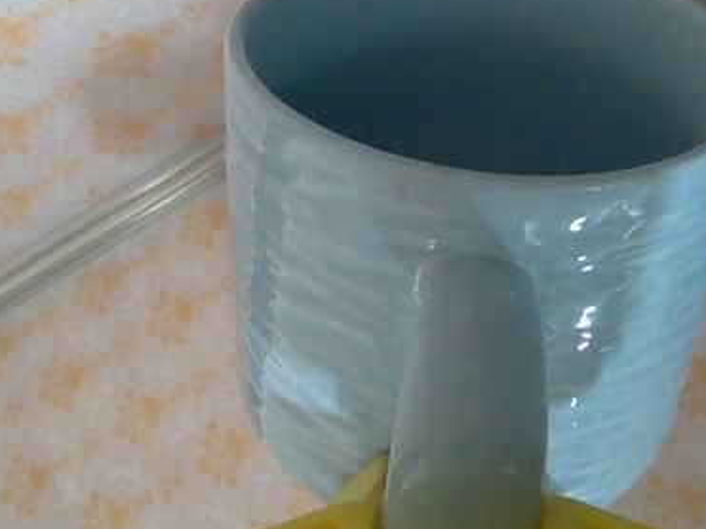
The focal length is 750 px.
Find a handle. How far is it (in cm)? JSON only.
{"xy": [469, 446], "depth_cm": 7.7}
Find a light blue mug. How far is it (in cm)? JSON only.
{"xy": [493, 137], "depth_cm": 16.5}
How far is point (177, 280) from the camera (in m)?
0.702
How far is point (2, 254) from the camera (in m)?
0.709
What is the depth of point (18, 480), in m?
0.673
